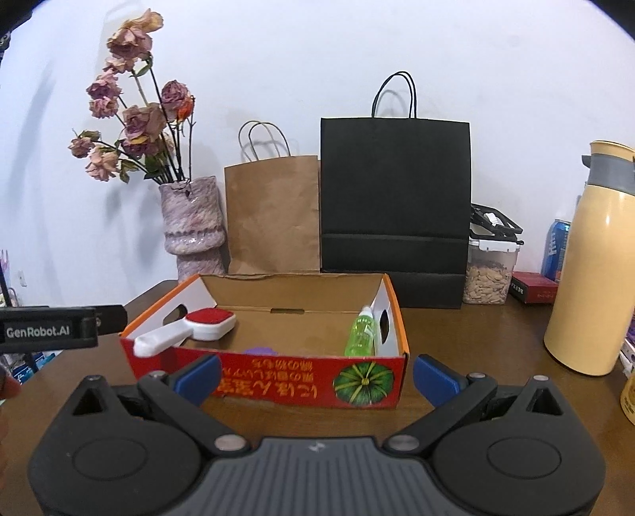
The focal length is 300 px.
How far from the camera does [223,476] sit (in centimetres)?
4.4

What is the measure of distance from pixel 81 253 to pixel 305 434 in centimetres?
100.6

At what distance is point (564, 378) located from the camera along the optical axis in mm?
283

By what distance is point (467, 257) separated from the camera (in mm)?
469

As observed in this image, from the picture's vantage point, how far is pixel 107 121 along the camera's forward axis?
23.37 inches

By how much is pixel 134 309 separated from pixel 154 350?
37.8 cm

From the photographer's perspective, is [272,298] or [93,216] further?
[93,216]

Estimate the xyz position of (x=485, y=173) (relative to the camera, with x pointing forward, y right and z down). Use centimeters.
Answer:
(51.3, 34.8, -23.6)

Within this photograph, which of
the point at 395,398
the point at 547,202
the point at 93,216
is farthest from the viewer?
the point at 93,216

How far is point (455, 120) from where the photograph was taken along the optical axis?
484mm

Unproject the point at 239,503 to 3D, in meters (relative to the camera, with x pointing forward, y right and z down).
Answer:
(0.038, -0.013, 0.036)

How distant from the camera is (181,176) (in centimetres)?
50.2

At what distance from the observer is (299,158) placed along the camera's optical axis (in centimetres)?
51.9

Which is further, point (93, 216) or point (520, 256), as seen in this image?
point (93, 216)

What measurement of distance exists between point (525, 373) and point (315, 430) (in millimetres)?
283

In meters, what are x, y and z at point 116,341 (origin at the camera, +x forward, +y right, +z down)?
(0.420, -0.352, 0.096)

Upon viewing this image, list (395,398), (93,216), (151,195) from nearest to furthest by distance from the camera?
(395,398) < (151,195) < (93,216)

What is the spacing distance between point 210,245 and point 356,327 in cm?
34.5

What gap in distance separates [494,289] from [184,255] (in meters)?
0.623

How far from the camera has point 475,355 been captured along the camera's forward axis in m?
0.363

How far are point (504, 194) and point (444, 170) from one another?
0.213 metres

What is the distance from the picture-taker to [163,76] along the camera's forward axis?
0.530m

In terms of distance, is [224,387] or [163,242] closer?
[224,387]
